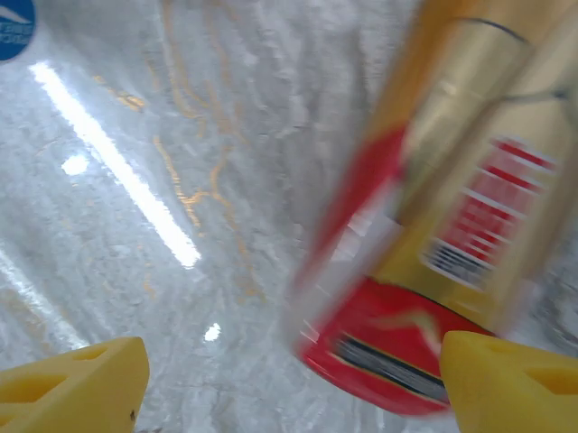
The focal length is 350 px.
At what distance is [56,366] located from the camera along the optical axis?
0.074 m

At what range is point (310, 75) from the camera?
14.2cm

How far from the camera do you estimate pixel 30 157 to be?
0.153 metres

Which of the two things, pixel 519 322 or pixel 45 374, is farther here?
pixel 519 322

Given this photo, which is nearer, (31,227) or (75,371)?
(75,371)

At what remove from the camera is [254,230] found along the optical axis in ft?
0.528

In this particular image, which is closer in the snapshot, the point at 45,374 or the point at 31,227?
the point at 45,374

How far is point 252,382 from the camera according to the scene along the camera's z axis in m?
0.186

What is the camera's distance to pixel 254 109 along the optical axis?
0.478ft

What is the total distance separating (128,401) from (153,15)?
134 millimetres

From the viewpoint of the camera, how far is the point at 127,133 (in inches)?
5.88

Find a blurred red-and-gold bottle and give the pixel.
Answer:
(433, 271)

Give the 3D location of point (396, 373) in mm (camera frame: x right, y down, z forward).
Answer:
(32, 48, 107)

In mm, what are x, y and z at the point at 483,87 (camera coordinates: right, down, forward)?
(52, -35, 94)

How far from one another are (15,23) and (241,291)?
0.131 m

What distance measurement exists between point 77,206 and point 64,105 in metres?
0.044

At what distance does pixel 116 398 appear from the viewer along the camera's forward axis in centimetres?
7.9

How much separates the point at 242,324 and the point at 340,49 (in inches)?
5.23
